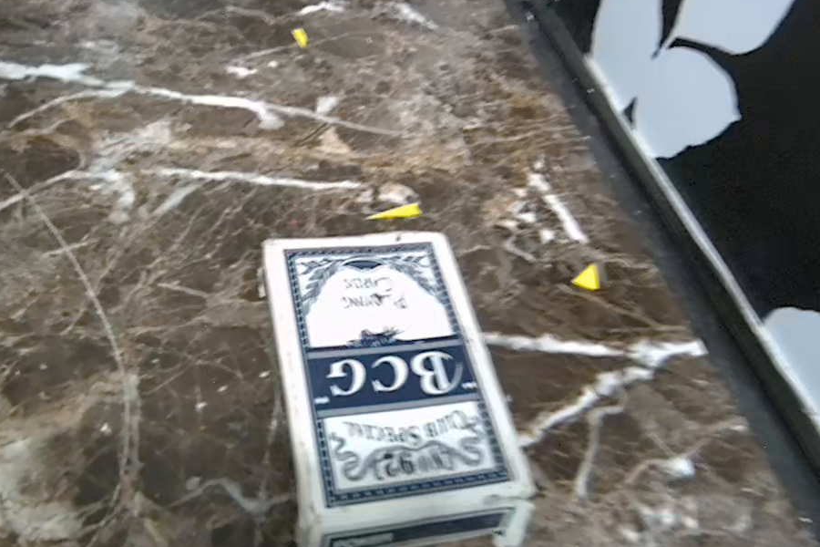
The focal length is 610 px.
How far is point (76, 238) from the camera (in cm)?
21.6
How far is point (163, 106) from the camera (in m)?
0.262
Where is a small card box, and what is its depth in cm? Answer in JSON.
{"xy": [414, 469], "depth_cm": 16.9}
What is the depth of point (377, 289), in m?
0.201
